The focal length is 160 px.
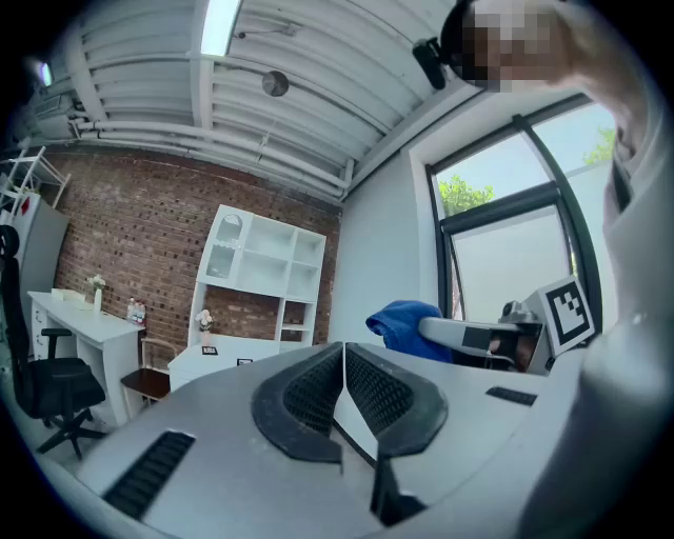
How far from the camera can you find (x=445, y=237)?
3.418 feet

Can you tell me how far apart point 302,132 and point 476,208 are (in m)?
1.741

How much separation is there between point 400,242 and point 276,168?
1395 millimetres

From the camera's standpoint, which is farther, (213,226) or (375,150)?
(375,150)

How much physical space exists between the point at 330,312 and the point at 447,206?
5.164ft

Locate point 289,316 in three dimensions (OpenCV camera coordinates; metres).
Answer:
(-0.513, 0.489, 1.517)

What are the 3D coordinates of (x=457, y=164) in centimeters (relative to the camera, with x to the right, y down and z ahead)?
(106.6, -93.9, 109.7)

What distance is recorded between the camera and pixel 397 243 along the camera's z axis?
1.156 m

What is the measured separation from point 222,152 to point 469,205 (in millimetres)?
2250

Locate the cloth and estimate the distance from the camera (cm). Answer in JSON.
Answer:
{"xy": [405, 321], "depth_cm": 16.3}

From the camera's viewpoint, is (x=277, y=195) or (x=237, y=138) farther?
(x=277, y=195)

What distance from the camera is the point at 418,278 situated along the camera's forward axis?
3.104ft

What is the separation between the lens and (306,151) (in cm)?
158.9

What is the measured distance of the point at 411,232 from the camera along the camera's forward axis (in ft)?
3.482

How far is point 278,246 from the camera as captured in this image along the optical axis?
1.508 meters

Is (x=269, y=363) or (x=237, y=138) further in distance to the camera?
(x=237, y=138)

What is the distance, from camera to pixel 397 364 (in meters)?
0.075

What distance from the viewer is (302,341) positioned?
1430 mm
